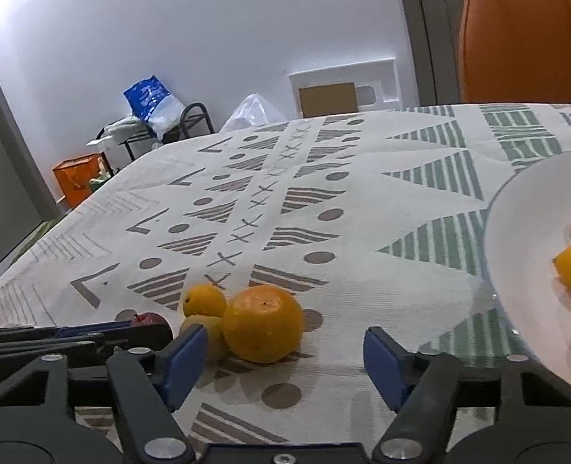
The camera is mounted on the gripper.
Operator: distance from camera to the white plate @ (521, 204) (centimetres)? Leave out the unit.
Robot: 18.9
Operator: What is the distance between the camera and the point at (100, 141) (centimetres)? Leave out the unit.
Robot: 189.1
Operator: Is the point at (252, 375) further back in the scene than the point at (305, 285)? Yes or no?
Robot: No.
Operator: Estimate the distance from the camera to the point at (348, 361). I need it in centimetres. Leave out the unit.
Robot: 17.8
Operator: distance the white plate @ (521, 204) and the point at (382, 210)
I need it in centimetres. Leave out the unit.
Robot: 9.9
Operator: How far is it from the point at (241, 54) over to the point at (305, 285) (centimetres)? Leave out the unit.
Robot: 166.9
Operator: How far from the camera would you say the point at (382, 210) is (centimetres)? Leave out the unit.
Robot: 26.7
